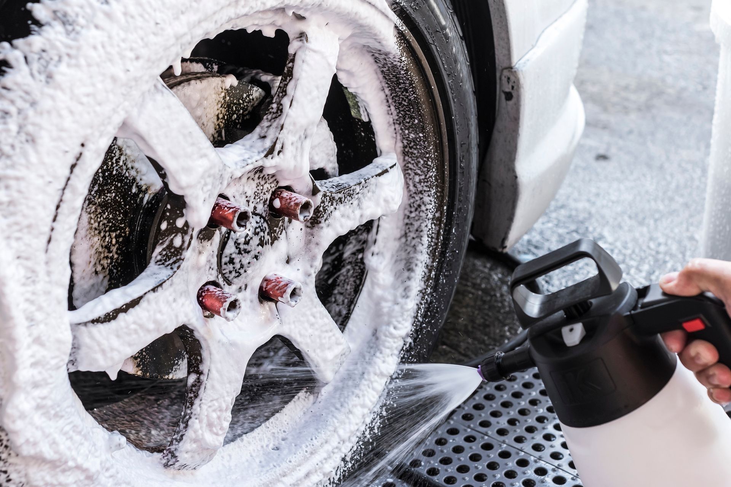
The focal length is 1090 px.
the sprayer pump handle @ [566, 295] z distance from camera:
44 in
depth reading for the wheel spoke @ [292, 110]:
44 in
the spray nozzle depth value:
47 in
more remote of the spot at [540, 18] and the spot at [171, 352]:
the spot at [540, 18]
depth of the spot at [216, 329]:
44 in
line length the sprayer pump handle @ [566, 295] to the spray nozzle @ [505, 364]:
4 in
the spot at [410, 160] depth (from camera):
51 in
